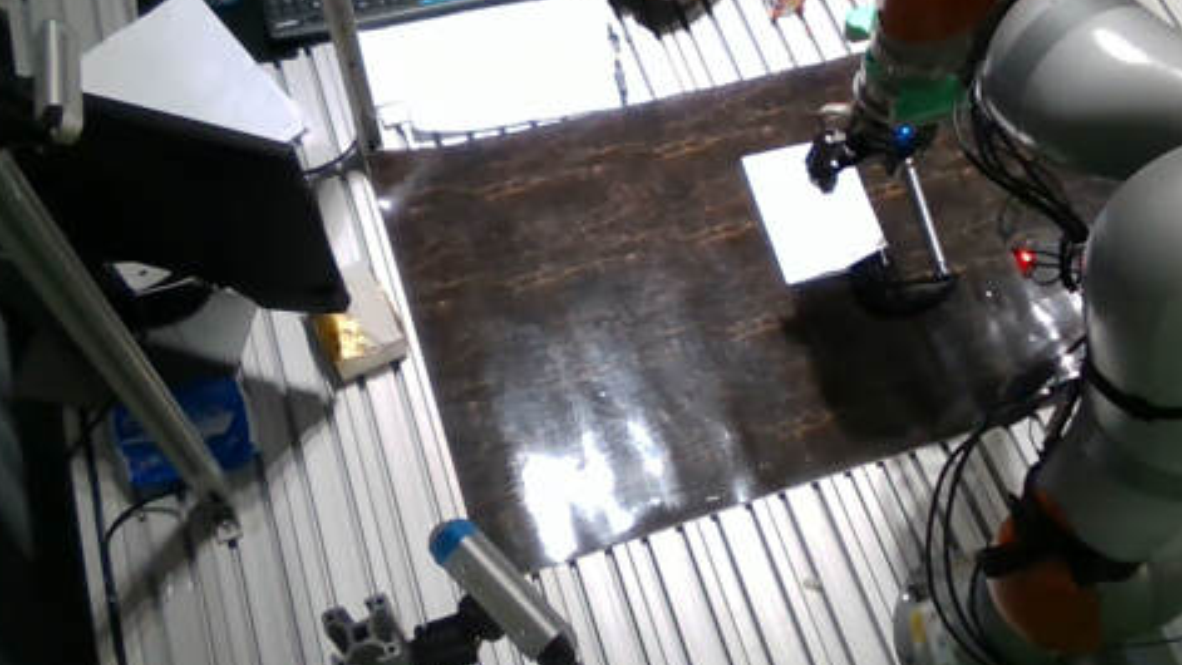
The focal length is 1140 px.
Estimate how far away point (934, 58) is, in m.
1.070
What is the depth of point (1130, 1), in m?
0.856
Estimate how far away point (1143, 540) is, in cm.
88.9
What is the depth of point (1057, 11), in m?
0.854
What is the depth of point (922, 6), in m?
0.998
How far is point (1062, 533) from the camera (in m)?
0.923
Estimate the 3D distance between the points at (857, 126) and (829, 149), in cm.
3.8
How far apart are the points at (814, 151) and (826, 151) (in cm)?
2.8
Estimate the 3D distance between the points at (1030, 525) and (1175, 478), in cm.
14.1
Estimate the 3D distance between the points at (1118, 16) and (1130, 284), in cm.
22.9
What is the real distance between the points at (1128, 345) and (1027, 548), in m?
0.261
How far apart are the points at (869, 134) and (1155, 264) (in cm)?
53.8
